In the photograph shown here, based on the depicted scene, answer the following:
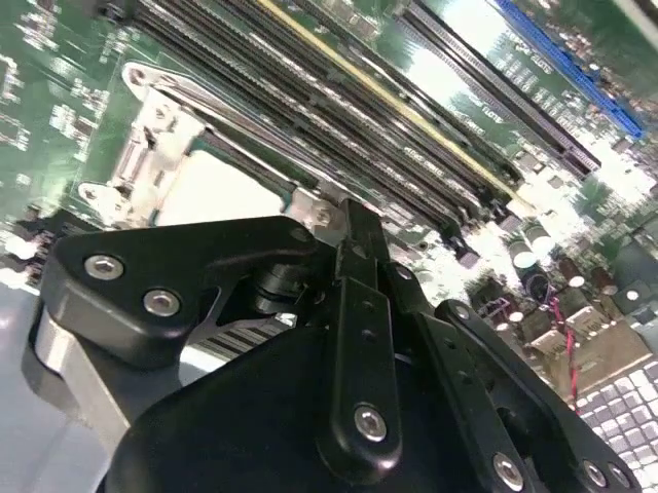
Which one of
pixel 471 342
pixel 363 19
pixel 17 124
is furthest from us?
pixel 17 124

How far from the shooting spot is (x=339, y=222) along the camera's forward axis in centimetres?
15.1

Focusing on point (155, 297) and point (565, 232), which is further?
point (565, 232)

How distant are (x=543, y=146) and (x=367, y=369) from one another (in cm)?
11.1

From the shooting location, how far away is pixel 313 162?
0.15 m

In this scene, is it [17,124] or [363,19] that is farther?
[17,124]

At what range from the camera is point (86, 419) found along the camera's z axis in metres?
0.07

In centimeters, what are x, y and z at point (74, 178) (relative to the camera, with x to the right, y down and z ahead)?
(-10.4, -2.7, 16.5)

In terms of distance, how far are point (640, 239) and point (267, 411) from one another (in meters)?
0.17

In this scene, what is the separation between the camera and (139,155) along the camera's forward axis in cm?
15.2

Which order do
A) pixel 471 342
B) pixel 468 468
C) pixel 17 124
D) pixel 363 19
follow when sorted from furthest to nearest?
pixel 17 124 → pixel 363 19 → pixel 471 342 → pixel 468 468

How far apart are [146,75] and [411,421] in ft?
0.45

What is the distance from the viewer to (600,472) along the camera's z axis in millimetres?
77

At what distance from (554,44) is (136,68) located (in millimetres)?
134

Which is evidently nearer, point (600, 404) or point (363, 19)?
point (363, 19)

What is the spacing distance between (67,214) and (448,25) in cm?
16.8

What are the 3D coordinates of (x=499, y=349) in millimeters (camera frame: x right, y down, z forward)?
(45, 27, 106)

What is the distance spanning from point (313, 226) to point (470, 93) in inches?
2.95

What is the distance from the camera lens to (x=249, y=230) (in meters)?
0.10

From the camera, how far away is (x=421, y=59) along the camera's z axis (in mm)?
133

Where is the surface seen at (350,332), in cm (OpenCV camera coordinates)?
(0.4, 1.7, 8.1)

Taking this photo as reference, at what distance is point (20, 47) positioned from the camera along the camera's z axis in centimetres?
13.7

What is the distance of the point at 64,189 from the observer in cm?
16.9
